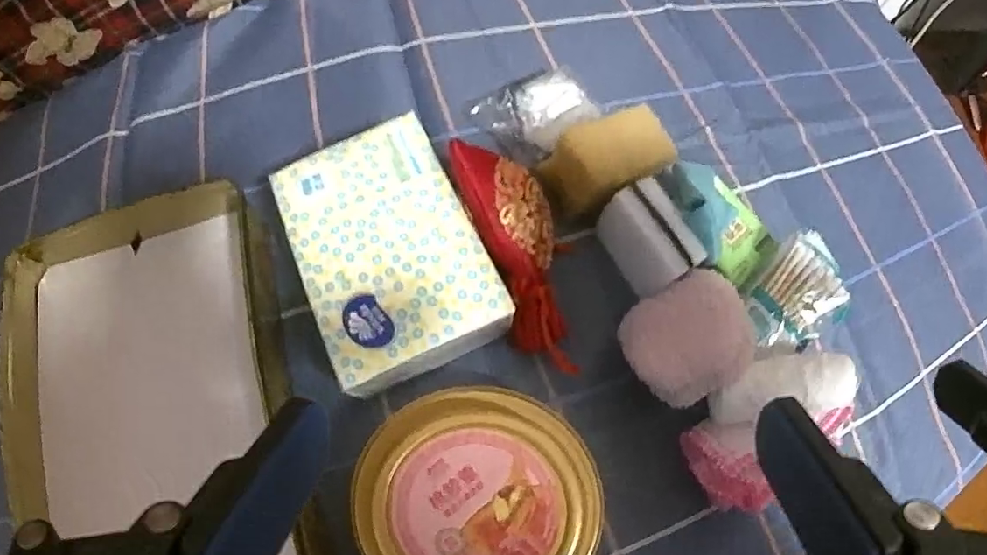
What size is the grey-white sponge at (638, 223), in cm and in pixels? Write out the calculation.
Real size ~ 5.6 cm
Edge pixels: (618, 192), (675, 280)
Size in pixels = sqrt((675 - 618)**2 + (280 - 192)**2) = 105 px
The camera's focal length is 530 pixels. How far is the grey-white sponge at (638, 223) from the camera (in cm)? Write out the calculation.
Depth = focal length * real size / size in pixels = 530 * 5.6 / 105 = 28.3 cm
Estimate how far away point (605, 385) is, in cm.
29.5
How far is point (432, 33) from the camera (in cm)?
38.4
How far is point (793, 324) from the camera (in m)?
0.283
